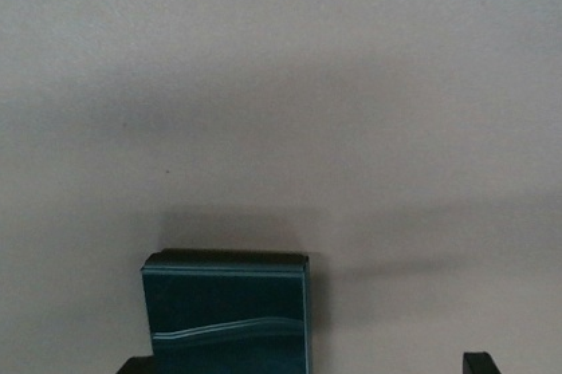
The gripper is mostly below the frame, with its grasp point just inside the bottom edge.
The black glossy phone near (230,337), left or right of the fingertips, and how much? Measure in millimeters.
37 left
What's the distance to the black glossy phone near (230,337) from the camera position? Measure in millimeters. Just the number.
219
